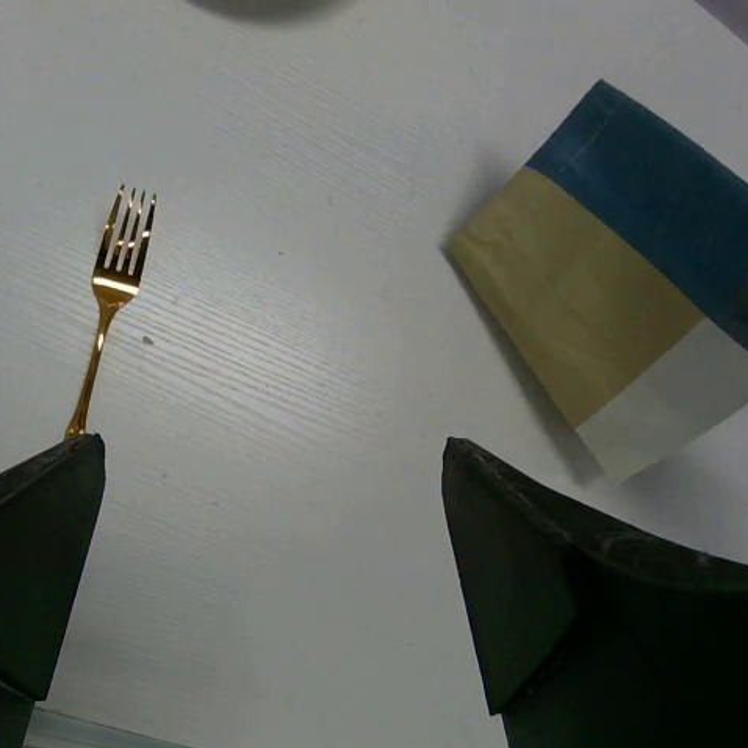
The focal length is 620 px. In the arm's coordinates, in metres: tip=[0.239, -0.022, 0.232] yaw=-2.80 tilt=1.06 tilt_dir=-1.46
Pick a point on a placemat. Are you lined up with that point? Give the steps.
Placemat: at (632, 299)
Spot straight below the gripper: (141, 457)
Gap right in the picture: about 0.278 m
Gap up in the picture: about 0.096 m
Picture right, in the arm's axes = (cos(yaw), sin(yaw)) = (cos(-2.80), sin(-2.80)) = (-0.942, -0.335)
Picture up, in the arm's axes = (-sin(yaw), cos(yaw)) = (0.335, -0.942)
Move = gap right * picture right + gap up * picture up = 0.278 * (-0.942, -0.335) + 0.096 * (0.335, -0.942) = (-0.230, -0.184) m
New position = tip + move = (0.239, -0.022) + (-0.230, -0.184) = (0.009, -0.206) m
Length of the move = sqrt((-0.230)^2 + (-0.184)^2) = 0.295 m
Lined up (within 0.02 m)? 0.295 >= 0.02, so no
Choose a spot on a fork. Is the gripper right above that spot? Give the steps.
Fork: at (113, 288)
Spot straight below the gripper: (141, 457)
Gap right in the picture: about -0.020 m
Gap up in the picture: about 0.096 m
Picture right, in the arm's axes = (cos(yaw), sin(yaw)) = (cos(-2.80), sin(-2.80)) = (-0.942, -0.335)
Picture up, in the arm's axes = (-sin(yaw), cos(yaw)) = (0.335, -0.942)
Move = gap right * picture right + gap up * picture up = -0.020 * (-0.942, -0.335) + 0.096 * (0.335, -0.942) = (0.051, -0.084) m
New position = tip + move = (0.239, -0.022) + (0.051, -0.084) = (0.290, -0.106) m
Length of the move = sqrt(0.051^2 + (-0.084)^2) = 0.098 m
Lined up (within 0.02 m)? 0.098 >= 0.02, so no
